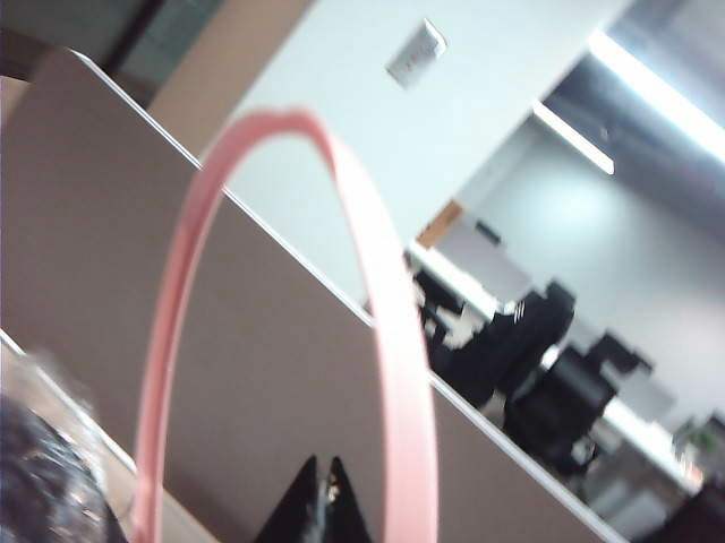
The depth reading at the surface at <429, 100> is 2.02 m.
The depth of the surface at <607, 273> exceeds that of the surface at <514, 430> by 2.12 m.
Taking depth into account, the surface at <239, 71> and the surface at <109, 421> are 1.53 m apart.
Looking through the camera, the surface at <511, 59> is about 2.05 m away.
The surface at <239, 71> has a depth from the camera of 1.85 m.
